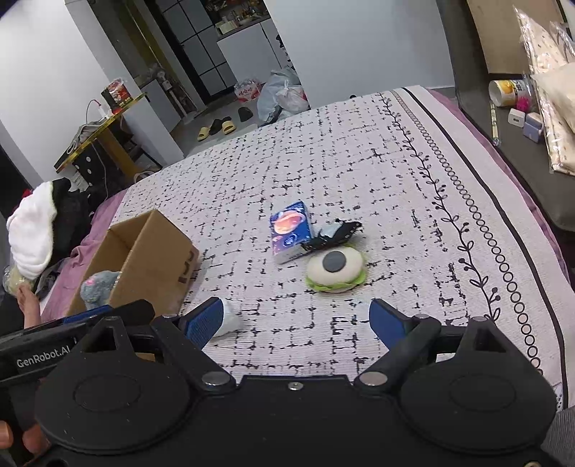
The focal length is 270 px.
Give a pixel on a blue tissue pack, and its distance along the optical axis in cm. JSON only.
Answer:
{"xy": [291, 230], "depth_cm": 33.4}

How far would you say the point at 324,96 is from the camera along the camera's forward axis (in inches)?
56.99

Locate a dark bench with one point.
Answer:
(521,151)

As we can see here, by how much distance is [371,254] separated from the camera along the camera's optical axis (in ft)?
0.94

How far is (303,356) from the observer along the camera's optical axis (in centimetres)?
24.1

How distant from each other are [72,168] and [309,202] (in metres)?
1.92

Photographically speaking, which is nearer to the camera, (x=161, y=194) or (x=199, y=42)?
(x=161, y=194)

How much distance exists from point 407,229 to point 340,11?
138.8 centimetres

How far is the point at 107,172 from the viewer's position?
4.312 ft

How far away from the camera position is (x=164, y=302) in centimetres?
29.6

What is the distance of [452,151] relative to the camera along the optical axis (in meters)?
0.33

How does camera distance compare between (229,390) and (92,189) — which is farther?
(92,189)

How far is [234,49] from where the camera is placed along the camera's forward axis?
7.153ft

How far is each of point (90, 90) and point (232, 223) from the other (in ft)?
6.19

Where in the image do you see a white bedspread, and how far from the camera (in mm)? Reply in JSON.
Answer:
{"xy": [395, 162], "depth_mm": 375}

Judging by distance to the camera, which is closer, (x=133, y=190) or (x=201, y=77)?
(x=133, y=190)

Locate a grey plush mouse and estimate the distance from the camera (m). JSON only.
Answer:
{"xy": [99, 284], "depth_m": 0.296}

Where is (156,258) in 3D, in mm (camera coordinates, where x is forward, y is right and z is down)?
(299, -171, 27)

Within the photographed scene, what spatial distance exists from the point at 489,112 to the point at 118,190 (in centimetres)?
180.2

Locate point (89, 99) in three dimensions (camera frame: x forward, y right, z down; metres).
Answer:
(1.290, -1.467, -0.978)

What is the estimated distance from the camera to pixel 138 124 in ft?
5.14

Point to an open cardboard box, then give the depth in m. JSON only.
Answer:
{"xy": [158, 248], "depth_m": 0.304}
